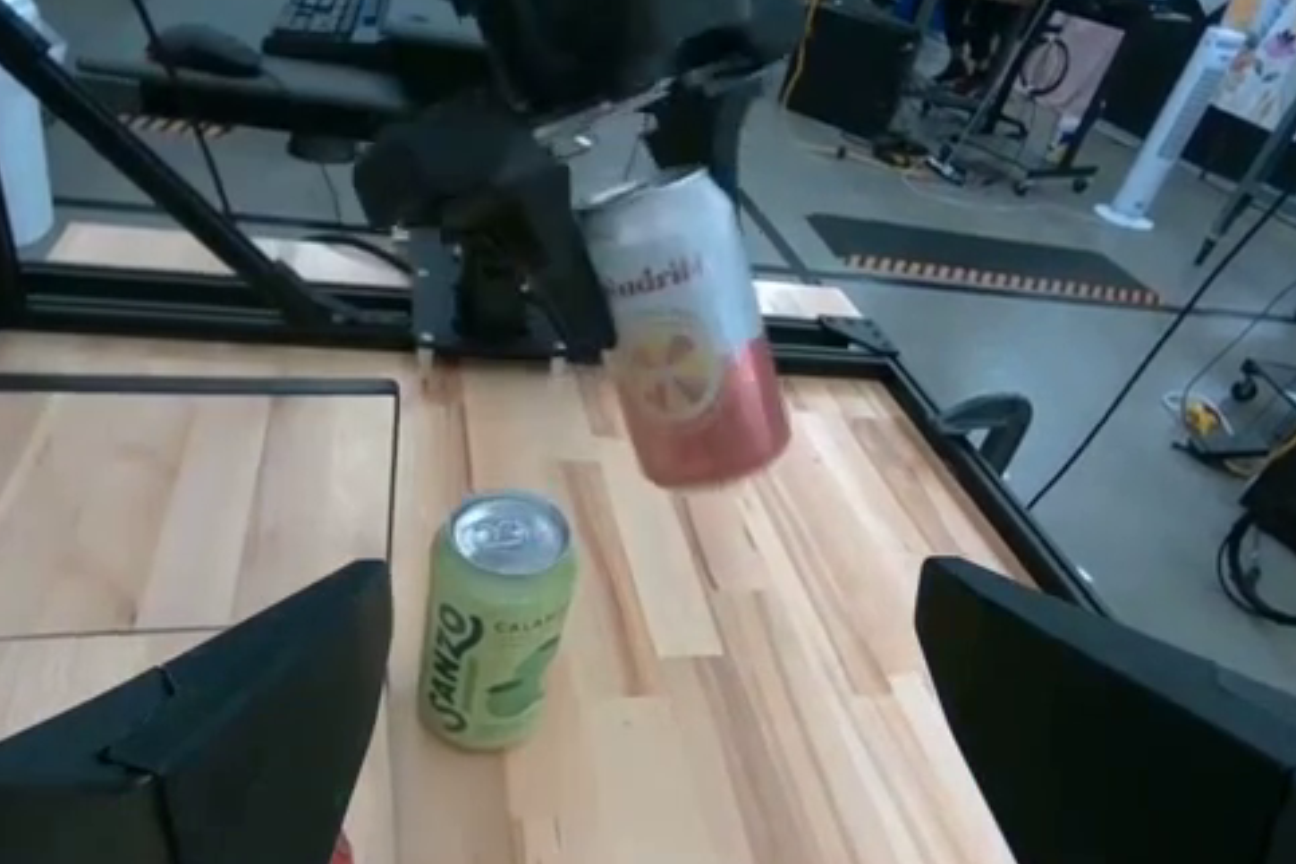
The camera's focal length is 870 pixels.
* **grip width for the green can @ (503, 564) (cm):** 5.8
